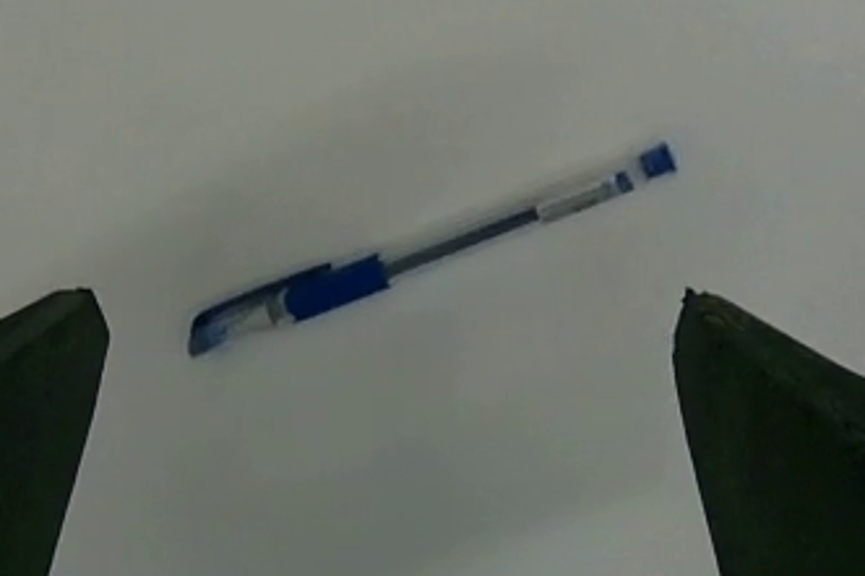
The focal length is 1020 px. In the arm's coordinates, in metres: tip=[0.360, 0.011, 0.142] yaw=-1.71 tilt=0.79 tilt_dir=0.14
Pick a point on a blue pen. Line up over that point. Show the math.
Blue pen: at (319, 290)
Where the gripper would land: (531, 202)
Error right in the image ~ -0.059 m
Error up in the image ~ -0.026 m
Image right, in the arm's axes = (cos(yaw), sin(yaw)) = (cos(-1.71), sin(-1.71)) = (-0.139, -0.990)
Image up, in the arm's axes = (-sin(yaw), cos(yaw)) = (0.990, -0.139)
Move = error right * image right + error up * image up = -0.059 * (-0.139, -0.990) + (-0.026) * (0.990, -0.139) = (-0.018, 0.062) m
Target = tip + move = (0.360, 0.011) + (-0.018, 0.062) = (0.342, 0.073) m
Distance to move = sqrt((-0.018)**2 + 0.062**2) = 0.065 m
Lined up to begin with (within 0.02 m)? 0.065 >= 0.02, so no
